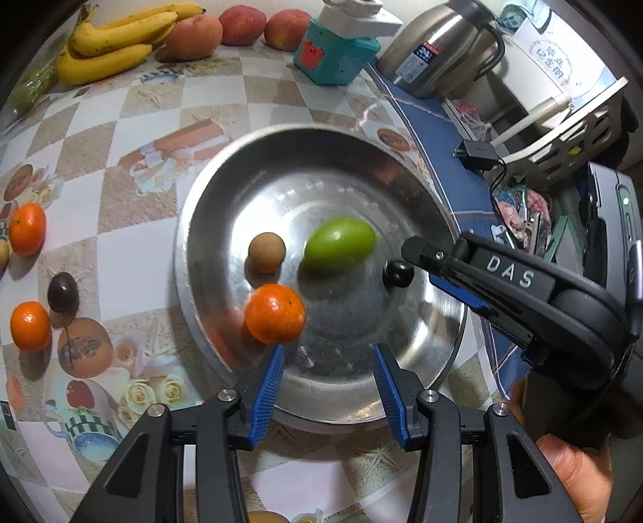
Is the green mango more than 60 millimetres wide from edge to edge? no
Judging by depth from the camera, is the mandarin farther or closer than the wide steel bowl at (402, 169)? closer
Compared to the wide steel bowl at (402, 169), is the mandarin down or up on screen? down
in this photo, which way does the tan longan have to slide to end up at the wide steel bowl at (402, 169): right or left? right
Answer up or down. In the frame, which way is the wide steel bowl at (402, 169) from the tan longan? up
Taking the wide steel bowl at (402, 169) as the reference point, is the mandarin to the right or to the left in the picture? left
